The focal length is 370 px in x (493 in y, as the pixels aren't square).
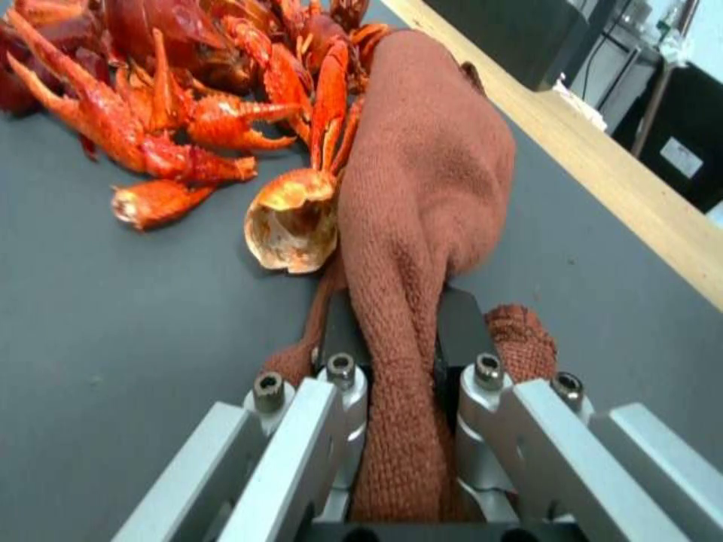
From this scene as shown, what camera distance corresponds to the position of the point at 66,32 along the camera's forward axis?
0.163 m

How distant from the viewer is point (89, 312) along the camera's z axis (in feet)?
0.375

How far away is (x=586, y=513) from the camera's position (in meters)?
0.060

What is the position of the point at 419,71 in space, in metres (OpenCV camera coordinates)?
(0.024, -0.064, 0.155)

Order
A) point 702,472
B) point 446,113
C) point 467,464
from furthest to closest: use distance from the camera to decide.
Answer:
point 446,113
point 467,464
point 702,472

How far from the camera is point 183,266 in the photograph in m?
0.137

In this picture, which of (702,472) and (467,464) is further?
(467,464)

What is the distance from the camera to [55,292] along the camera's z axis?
113 mm

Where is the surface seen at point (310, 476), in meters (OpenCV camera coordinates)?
(-0.010, 0.028, 0.068)

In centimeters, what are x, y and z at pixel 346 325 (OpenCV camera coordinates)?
(-0.5, 1.2, 10.8)

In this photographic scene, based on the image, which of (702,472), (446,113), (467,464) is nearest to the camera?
(702,472)

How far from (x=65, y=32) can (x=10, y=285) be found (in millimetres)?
103

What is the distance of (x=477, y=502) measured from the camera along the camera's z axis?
0.090 metres

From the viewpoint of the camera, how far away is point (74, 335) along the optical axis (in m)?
0.109

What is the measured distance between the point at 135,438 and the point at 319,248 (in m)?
0.079

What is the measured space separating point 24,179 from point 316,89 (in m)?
0.125

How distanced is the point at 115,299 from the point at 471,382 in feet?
0.369

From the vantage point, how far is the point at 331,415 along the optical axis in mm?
78

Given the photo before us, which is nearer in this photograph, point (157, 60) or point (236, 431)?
point (236, 431)

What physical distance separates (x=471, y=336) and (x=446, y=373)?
15 mm

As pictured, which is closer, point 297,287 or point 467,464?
point 467,464

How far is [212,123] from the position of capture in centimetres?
16.2

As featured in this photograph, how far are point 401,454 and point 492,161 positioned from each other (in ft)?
0.347
